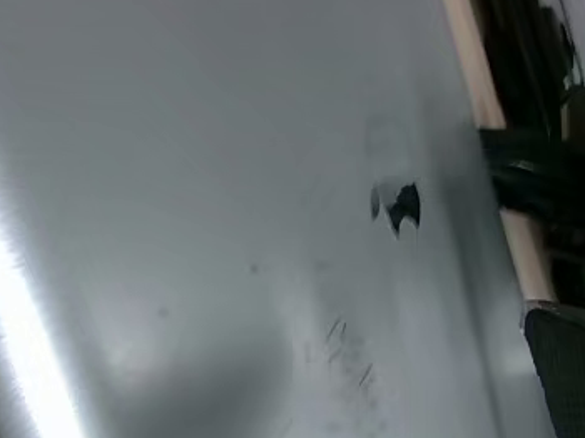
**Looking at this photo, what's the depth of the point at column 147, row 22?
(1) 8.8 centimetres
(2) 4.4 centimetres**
(1) 8.8 centimetres

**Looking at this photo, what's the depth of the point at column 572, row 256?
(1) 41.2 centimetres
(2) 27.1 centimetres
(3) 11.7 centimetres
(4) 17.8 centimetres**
(2) 27.1 centimetres

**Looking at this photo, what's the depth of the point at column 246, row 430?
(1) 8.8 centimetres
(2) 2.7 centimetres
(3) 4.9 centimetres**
(1) 8.8 centimetres

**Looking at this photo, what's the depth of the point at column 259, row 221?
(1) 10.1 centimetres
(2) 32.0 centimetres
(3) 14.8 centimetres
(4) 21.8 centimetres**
(1) 10.1 centimetres

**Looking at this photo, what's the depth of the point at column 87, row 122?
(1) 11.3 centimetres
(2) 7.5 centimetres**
(2) 7.5 centimetres

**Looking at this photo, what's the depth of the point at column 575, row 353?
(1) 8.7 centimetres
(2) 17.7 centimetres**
(1) 8.7 centimetres

